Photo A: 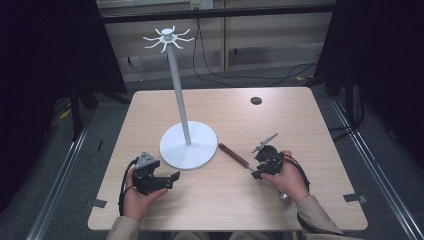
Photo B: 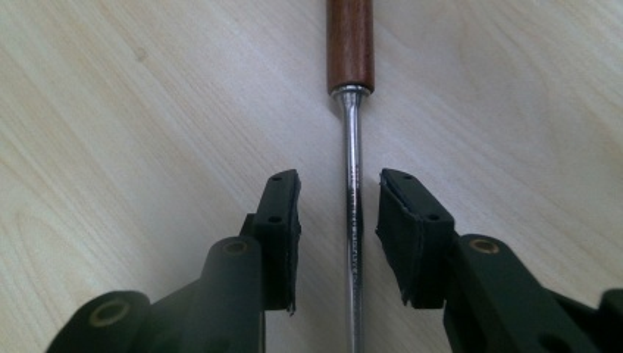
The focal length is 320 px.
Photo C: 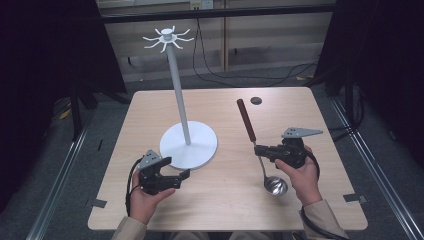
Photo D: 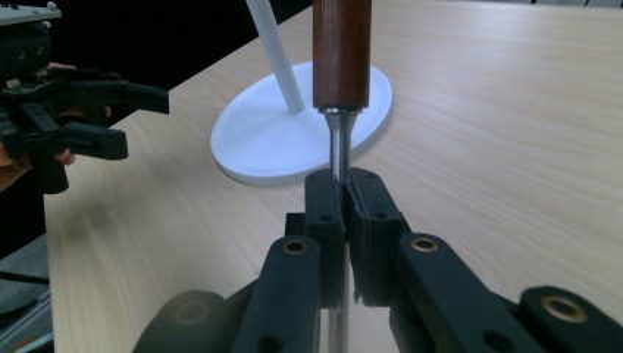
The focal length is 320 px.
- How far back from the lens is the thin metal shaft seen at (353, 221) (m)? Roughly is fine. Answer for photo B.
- About 0.11 m from the camera.
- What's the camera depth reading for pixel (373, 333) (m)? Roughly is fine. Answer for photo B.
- The camera is 0.11 m from pixel (373, 333).
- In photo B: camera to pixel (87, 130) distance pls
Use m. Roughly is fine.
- 0.13 m, roughly.
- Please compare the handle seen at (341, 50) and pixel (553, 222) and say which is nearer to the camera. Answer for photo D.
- The handle seen at (341, 50) is closer to the camera.
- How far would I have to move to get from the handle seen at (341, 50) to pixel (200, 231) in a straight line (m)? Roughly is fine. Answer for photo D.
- approx 0.24 m
